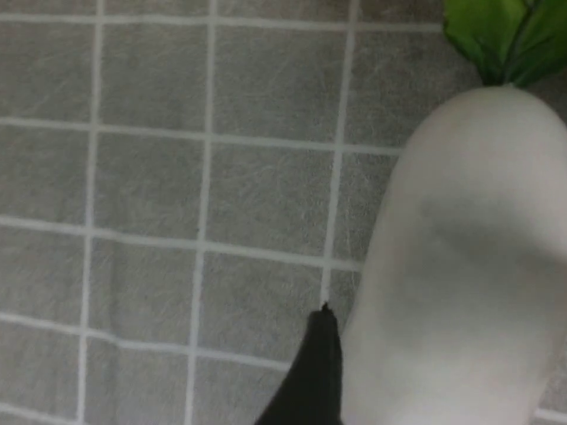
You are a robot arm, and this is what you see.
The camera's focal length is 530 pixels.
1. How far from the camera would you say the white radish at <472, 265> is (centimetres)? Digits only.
13.4
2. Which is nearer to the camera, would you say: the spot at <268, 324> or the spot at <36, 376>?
spot at <268, 324>
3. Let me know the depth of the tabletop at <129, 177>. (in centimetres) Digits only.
21.8
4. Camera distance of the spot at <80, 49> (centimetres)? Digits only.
22.2
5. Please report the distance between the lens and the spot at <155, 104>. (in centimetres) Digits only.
21.3
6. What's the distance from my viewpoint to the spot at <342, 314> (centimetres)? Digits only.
19.5
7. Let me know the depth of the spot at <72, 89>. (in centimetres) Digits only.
22.3
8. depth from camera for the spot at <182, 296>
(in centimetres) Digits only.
21.4
